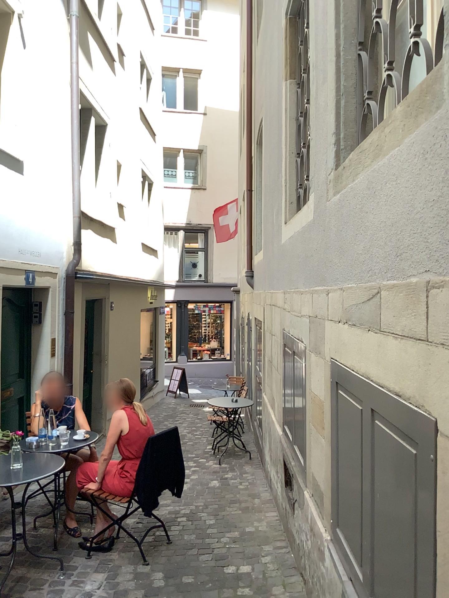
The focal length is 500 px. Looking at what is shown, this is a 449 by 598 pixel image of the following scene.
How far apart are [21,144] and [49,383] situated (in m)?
2.44

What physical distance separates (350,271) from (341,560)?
1224mm

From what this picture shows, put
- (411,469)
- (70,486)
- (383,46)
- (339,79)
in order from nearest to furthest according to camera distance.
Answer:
1. (411,469)
2. (383,46)
3. (339,79)
4. (70,486)

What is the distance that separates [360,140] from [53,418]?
10.8ft

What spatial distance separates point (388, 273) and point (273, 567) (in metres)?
2.47

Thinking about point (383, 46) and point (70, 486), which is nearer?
point (383, 46)

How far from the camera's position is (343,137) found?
2391 mm

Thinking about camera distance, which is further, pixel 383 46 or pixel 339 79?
pixel 339 79

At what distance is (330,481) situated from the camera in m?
2.35

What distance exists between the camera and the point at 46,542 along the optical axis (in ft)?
12.2

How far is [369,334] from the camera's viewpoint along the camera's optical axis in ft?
5.85

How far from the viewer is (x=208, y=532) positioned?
3.88m

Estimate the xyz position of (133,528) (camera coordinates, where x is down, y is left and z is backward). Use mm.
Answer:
(1803, 720, -3906)

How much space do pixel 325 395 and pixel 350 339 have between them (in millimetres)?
566

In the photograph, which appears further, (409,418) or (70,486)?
(70,486)

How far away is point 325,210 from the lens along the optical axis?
2566 millimetres

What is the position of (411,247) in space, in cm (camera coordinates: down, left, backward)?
(-14, -52, -140)

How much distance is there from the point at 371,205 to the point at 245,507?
3363mm

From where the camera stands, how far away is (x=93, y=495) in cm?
373

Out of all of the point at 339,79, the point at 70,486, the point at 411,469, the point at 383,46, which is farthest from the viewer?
the point at 70,486

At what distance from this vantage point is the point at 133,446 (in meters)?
3.62

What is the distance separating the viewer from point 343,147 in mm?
2375

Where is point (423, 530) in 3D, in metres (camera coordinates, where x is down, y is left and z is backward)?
(0.60, -0.51, -1.28)
